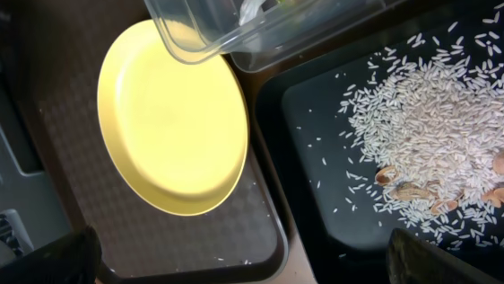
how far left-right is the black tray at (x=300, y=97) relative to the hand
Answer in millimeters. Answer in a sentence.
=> With respect to the gripper tips, the lateral displacement of the black tray at (x=300, y=97) is 50 mm right.
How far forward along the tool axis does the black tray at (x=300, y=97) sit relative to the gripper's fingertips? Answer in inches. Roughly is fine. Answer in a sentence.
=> The forward distance from the fingertips along the tool axis to the black tray at (x=300, y=97) is 6 in.
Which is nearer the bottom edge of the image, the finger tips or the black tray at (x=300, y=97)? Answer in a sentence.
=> The finger tips are closer to the bottom edge than the black tray at (x=300, y=97).
